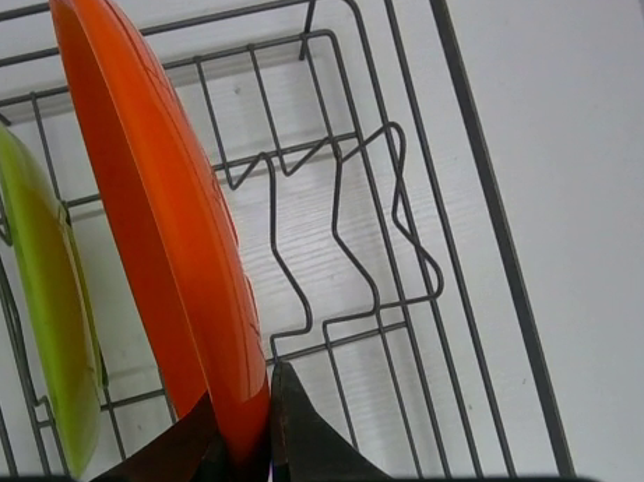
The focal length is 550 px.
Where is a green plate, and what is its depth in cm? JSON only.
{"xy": [42, 236], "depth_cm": 17.9}
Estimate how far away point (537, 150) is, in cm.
33.8
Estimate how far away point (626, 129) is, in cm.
34.4
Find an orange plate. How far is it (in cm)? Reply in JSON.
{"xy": [159, 189], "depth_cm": 9.3}
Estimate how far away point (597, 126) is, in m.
0.342
